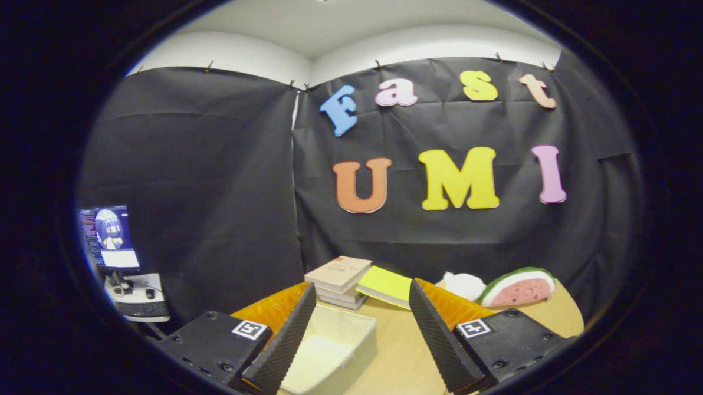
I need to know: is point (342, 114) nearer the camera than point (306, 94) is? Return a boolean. true
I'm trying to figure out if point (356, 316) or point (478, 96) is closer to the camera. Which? point (356, 316)
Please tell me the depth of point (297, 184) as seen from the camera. 1.19 m
